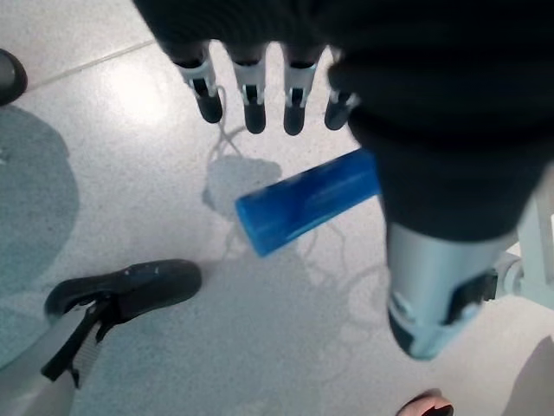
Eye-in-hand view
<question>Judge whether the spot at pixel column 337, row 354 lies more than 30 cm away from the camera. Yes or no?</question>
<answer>yes</answer>
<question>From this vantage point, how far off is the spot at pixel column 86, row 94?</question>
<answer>The estimated depth of the spot at pixel column 86, row 94 from the camera is 38.3 cm.</answer>
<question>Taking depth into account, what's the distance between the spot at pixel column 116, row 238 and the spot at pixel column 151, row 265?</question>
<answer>The vector from the spot at pixel column 116, row 238 to the spot at pixel column 151, row 265 has a length of 6.6 cm.</answer>
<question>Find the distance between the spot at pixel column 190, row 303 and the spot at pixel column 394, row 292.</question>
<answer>The direct distance between the spot at pixel column 190, row 303 and the spot at pixel column 394, row 292 works out to 42.7 cm.</answer>
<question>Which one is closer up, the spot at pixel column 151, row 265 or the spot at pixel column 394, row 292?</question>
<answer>For the spot at pixel column 151, row 265 versus the spot at pixel column 394, row 292, closer to the camera is the spot at pixel column 394, row 292.</answer>
